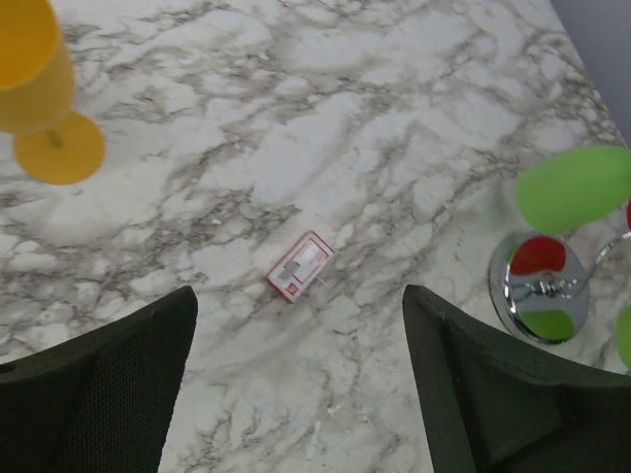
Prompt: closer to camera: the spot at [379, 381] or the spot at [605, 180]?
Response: the spot at [605, 180]

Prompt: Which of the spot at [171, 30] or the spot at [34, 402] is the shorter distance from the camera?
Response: the spot at [34, 402]

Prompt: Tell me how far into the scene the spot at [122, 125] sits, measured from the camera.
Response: 399 millimeters

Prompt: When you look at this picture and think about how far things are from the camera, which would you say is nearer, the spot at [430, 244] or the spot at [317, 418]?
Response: the spot at [317, 418]

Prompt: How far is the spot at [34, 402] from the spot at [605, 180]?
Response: 436 millimeters

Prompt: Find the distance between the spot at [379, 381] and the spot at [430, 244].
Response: 169 millimeters

